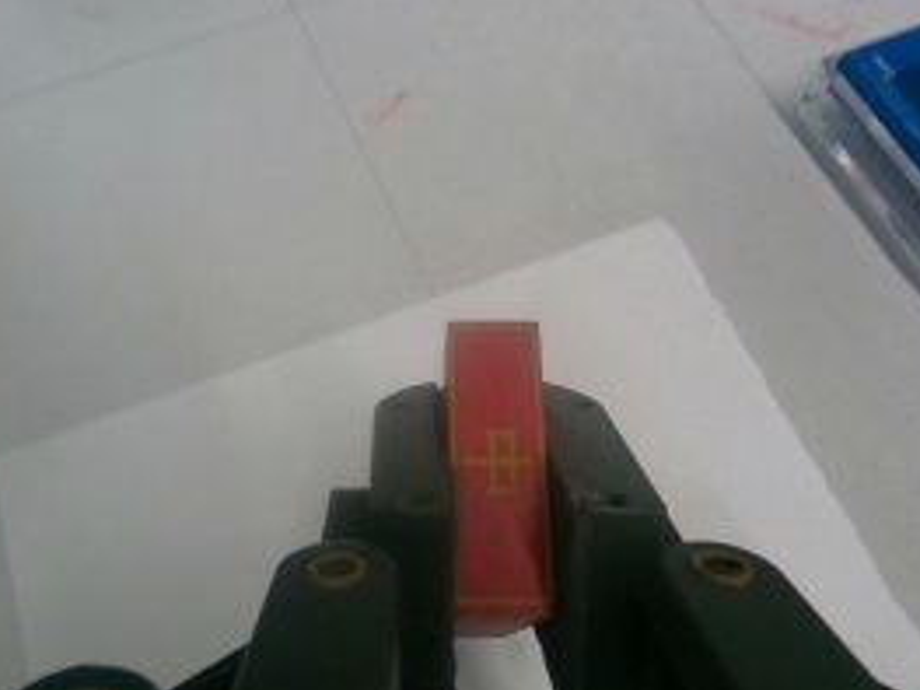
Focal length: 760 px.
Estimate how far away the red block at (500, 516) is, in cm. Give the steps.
Physical span ≈ 3.7 cm
Edge pixels: (490, 325), (507, 633)
Span in the image = √((507 − 490)² + (633 − 325)²) = 308 px
Distance from the camera = focal length × physical span ÷ span in the image = 760 × 3.7 ÷ 308 = 9.1 cm
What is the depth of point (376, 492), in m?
0.080
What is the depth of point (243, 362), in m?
0.154
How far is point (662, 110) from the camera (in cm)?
17.4
